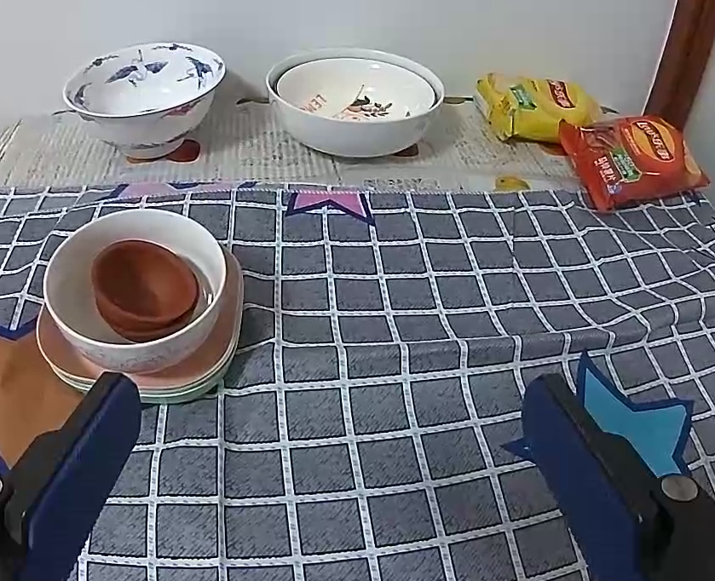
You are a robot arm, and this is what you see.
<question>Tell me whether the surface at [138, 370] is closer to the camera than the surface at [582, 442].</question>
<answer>no</answer>
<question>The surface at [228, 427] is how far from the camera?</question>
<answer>32.6 centimetres</answer>
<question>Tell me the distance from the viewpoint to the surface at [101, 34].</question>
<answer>53.0 centimetres</answer>
